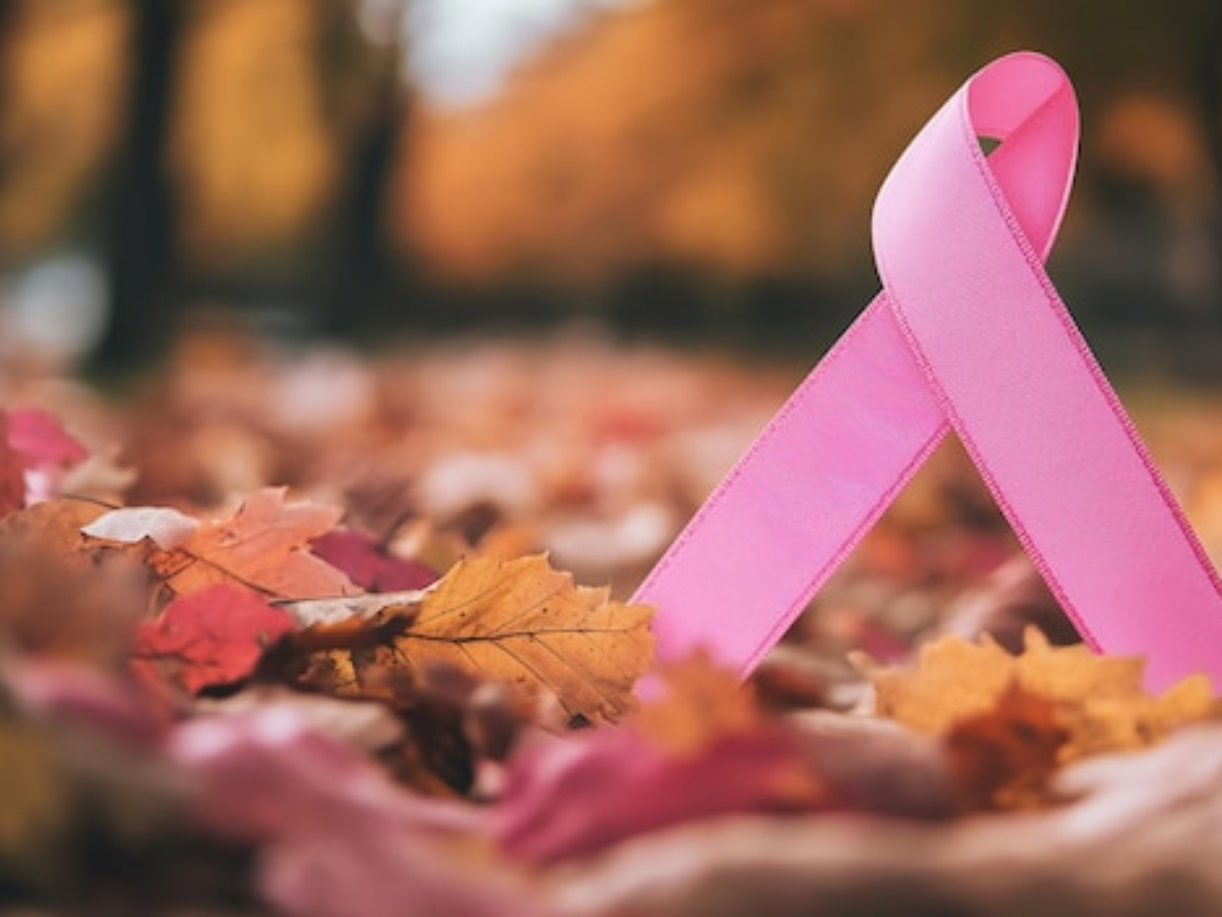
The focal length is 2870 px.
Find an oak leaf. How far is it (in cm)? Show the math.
Position in the image: (502, 636)
Edge pixels: (298, 633), (651, 643)
Span in pixels = √((651 - 298)² + (643 - 633)²) = 353 px
Real span ≈ 6.6 cm
Distance = focal length · real span / span in pixels = 2870 · 6.6 / 353 = 53.7 cm
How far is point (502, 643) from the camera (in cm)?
54.1
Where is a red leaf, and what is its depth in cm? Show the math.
Position in the image: (210, 636)
Edge pixels: (134, 657), (288, 615)
Span in pixels = √((288 - 134)² + (657 - 615)²) = 160 px
Real span ≈ 2.8 cm
Distance = focal length · real span / span in pixels = 2870 · 2.8 / 160 = 50.2 cm
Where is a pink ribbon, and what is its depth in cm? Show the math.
Position in the image: (975, 387)
Edge pixels: (745, 670), (1037, 58)
Span in pixels = √((1037 - 745)² + (670 - 58)²) = 678 px
Real span ≈ 13.4 cm
Distance = focal length · real span / span in pixels = 2870 · 13.4 / 678 = 56.7 cm
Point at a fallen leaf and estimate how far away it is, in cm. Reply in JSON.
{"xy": [1056, 683], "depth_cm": 51.0}
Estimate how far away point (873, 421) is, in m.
0.580
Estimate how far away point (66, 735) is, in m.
0.423
